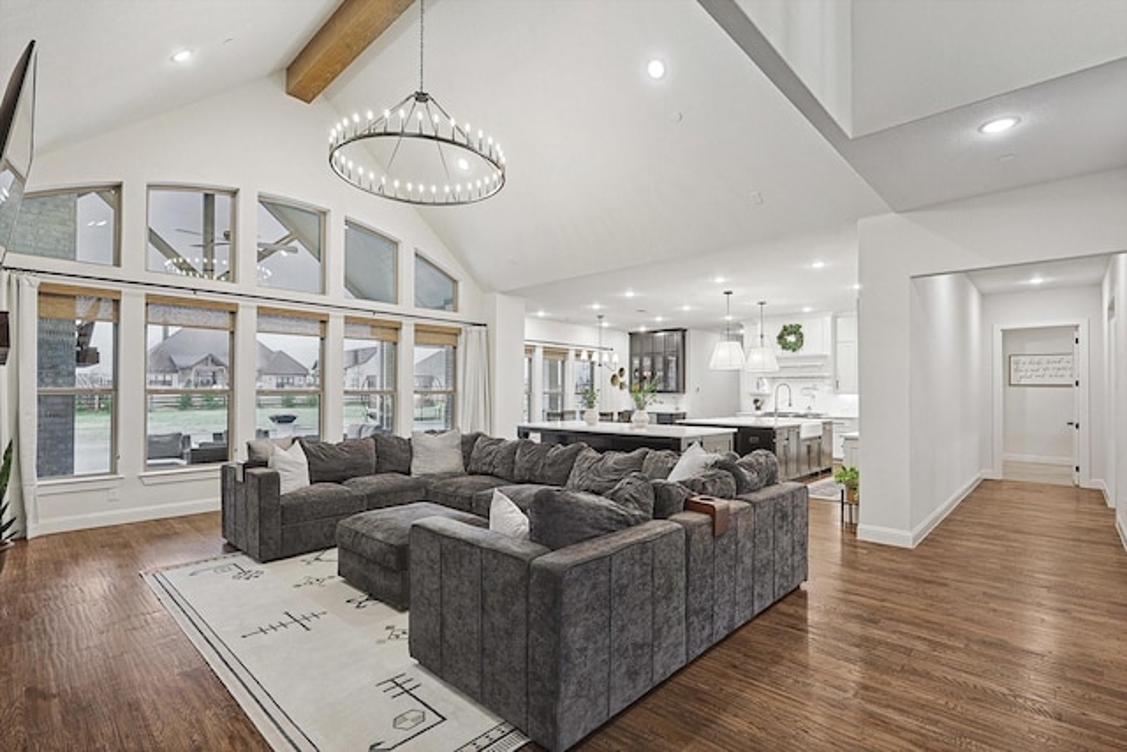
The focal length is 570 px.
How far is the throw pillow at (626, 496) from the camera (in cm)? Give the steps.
Edge pixels: (606, 492), (652, 517)
Physical span ≈ 25.5 cm
Span in pixels = √((652 − 606)² + (517 − 492)²) = 52 px
Depth = focal length × physical span ÷ span in pixels = 570 × 25.5 ÷ 52 = 279.5 cm
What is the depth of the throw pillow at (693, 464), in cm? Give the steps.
Edge pixels: (702, 446), (670, 482)
Physical span ≈ 30.7 cm
Span in pixels = √((702 − 670)² + (482 − 446)²) = 48 px
Depth = focal length × physical span ÷ span in pixels = 570 × 30.7 ÷ 48 = 364.6 cm
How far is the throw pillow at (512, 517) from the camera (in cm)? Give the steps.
Edge pixels: (499, 489), (499, 534)
Physical span ≈ 20.5 cm
Span in pixels = 534 − 489 = 45 px
Depth = focal length × physical span ÷ span in pixels = 570 × 20.5 ÷ 45 = 259.7 cm
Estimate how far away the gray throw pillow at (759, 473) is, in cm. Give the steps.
Edge pixels: (755, 450), (764, 488)
Physical span ≈ 25.7 cm
Span in pixels = √((764 − 755)² + (488 − 450)²) = 39 px
Depth = focal length × physical span ÷ span in pixels = 570 × 25.7 ÷ 39 = 375.6 cm
